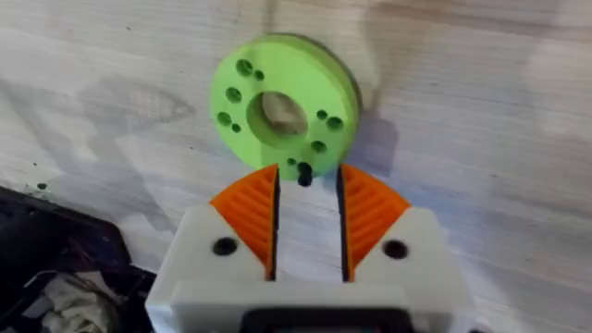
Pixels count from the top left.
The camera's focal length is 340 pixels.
In the real scene, the small dark screw @ <303, 173> and the point at <553, 67> are separated by thirteen centimetres, point to point.
Looking at the point at <258, 221> and the small dark screw @ <303, 173>, what sits nearer the lens is the point at <258, 221>.
Seen from the camera, the flat green disc @ <277, 75> lies at a depth of eighteen centimetres.
Of the two, the point at <484, 279> and the point at <503, 157>, the farther is the point at <484, 279>.
